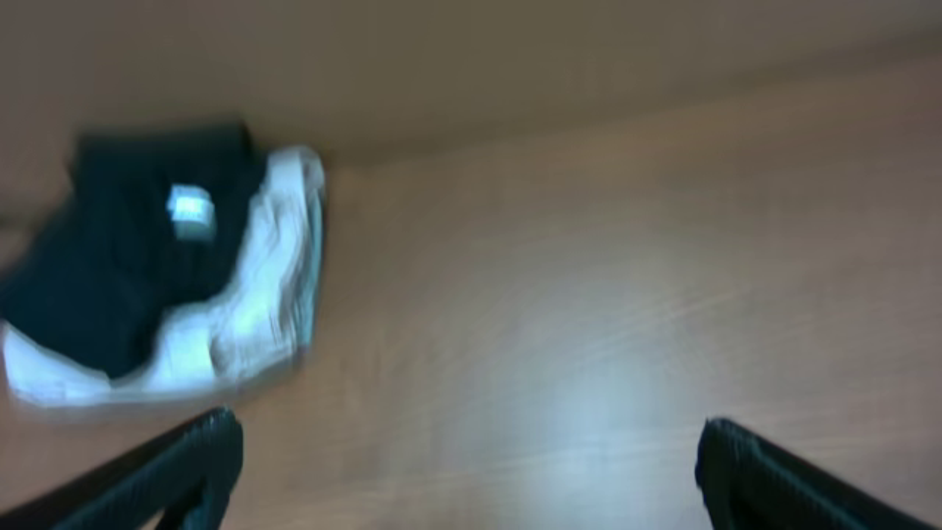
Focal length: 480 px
With respect to the fingers, the black garment at (109, 270) is located on the left.
The black garment at (109, 270) lies ahead of the gripper tips, along the gripper axis, by 28.5 centimetres.
